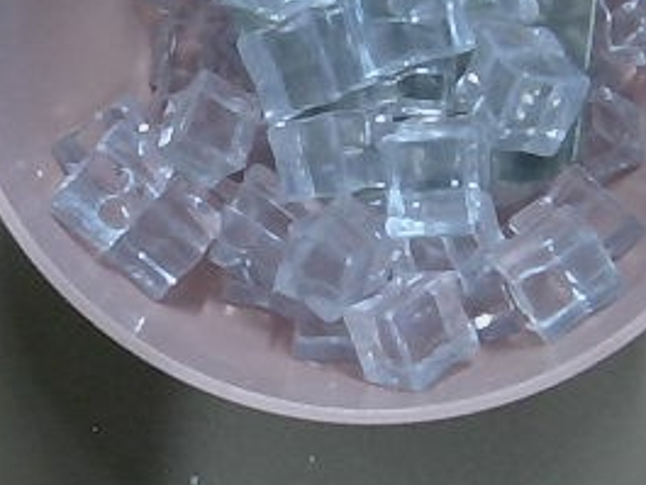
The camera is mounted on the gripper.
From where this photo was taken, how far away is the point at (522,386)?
Approx. 26.0 cm

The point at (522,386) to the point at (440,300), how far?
Approx. 3.4 cm

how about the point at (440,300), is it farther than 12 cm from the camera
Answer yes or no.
Yes

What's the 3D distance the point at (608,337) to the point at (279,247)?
Approx. 8.4 cm

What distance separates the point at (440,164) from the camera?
Approx. 27.2 cm

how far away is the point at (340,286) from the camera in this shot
Approx. 28.3 cm

